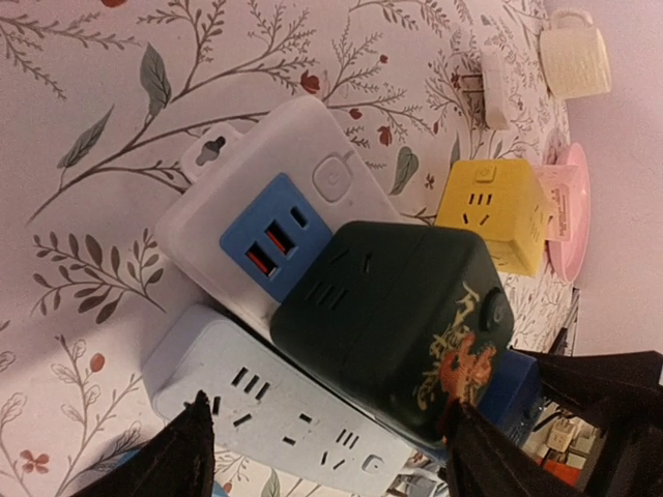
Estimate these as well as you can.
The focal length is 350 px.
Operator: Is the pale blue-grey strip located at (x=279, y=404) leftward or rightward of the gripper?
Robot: Left
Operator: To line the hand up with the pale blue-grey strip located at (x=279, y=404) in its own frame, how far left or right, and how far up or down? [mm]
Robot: 20 mm to the left / 27 mm down
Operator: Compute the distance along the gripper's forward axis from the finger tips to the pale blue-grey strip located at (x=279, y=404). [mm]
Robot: 28 mm
